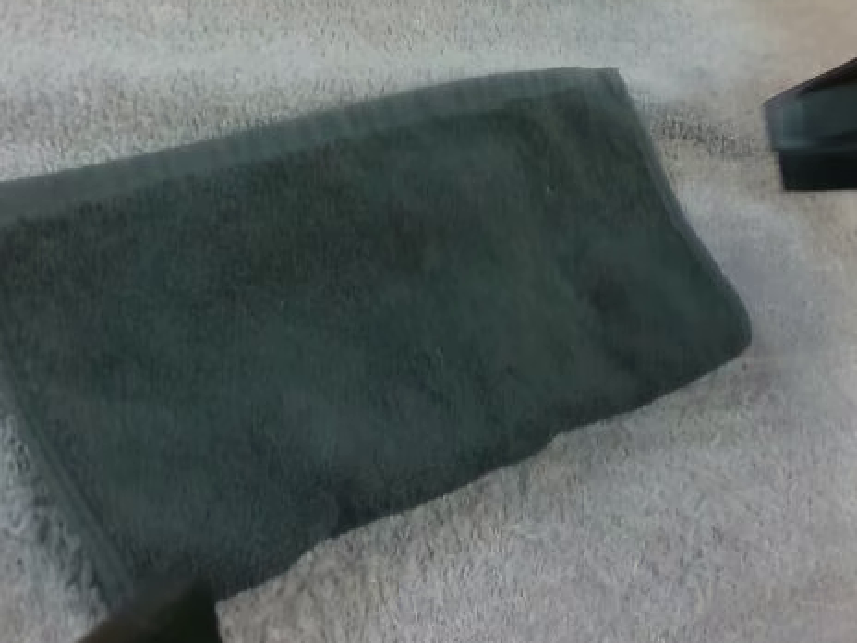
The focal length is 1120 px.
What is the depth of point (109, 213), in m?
0.358
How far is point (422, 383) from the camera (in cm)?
40.5
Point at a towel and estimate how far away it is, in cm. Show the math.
Position in the image: (329, 305)
Edges: (269, 124), (441, 494)
Size in pixels = √((441 - 269)² + (494 - 124)²) = 408 px
Actual size ≈ 14.6 cm
Distance = focal length · actual size / size in pixels = 1120 · 14.6 / 408 = 40.1 cm
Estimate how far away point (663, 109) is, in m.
0.536
